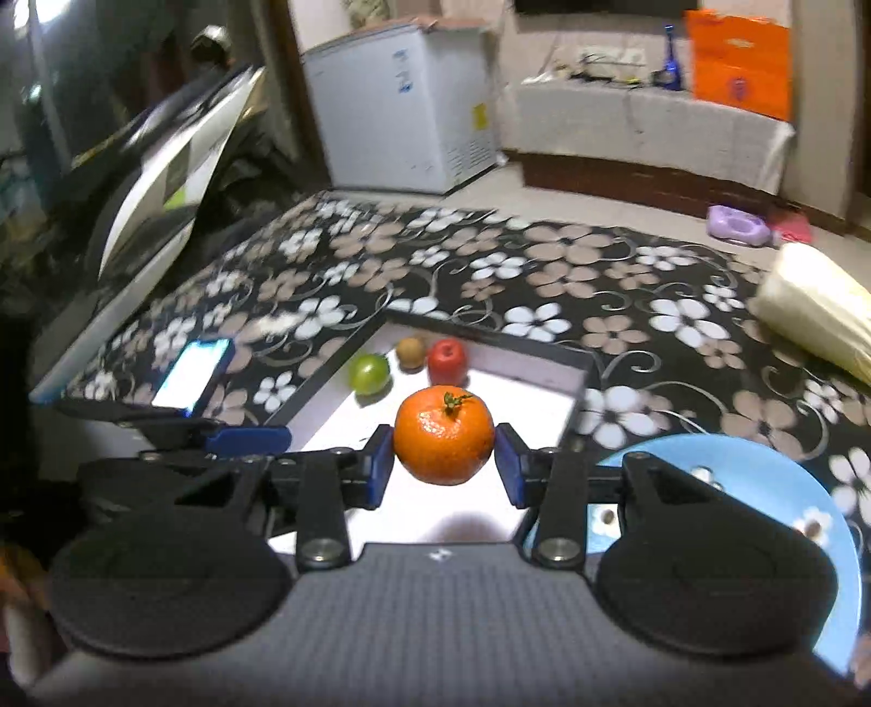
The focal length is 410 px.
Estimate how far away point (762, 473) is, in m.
0.17
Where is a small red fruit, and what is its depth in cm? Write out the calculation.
Position in the image: (449, 364)
Endpoints: (427, 362), (467, 362)
Span in pixels = 467 - 427 = 40 px
Actual span ≈ 2.8 cm
Depth = focal length × actual span / span in pixels = 410 × 2.8 / 40 = 28.7 cm
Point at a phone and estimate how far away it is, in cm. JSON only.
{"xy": [189, 384], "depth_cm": 34.5}
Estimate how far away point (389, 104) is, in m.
1.67
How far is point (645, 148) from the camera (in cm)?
137.1
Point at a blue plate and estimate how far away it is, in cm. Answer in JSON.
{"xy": [751, 472], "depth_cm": 17.8}
